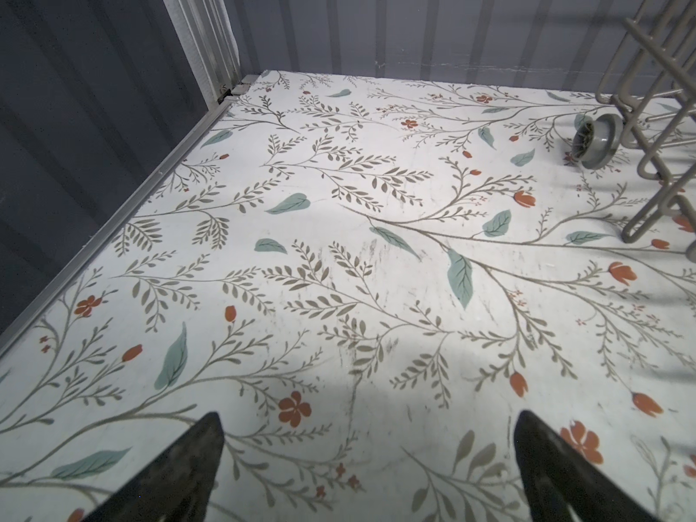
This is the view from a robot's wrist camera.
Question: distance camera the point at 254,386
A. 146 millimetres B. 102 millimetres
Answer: A.

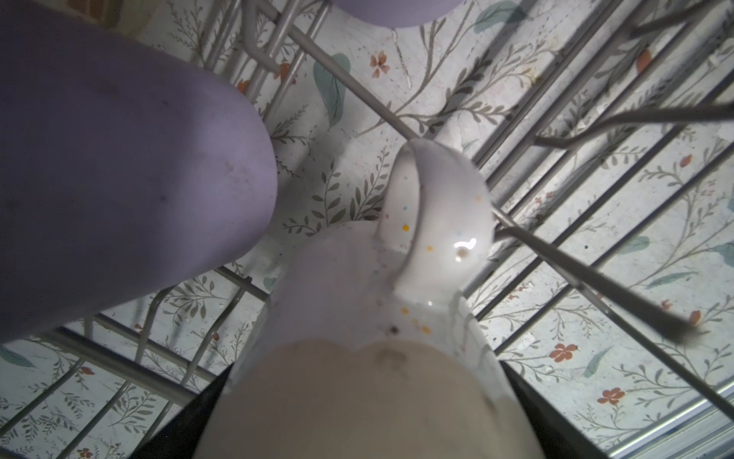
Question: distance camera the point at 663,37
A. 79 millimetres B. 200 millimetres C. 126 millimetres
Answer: C.

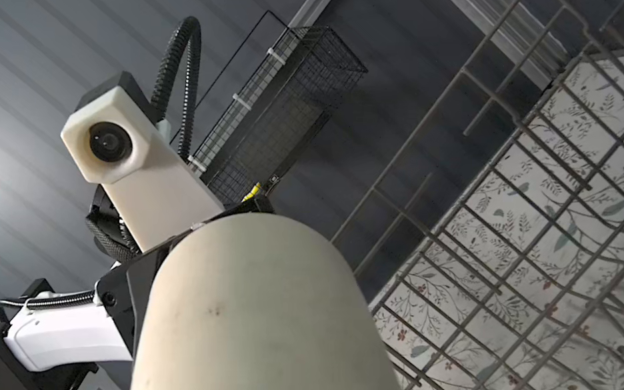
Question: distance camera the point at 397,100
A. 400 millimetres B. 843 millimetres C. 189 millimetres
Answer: B.

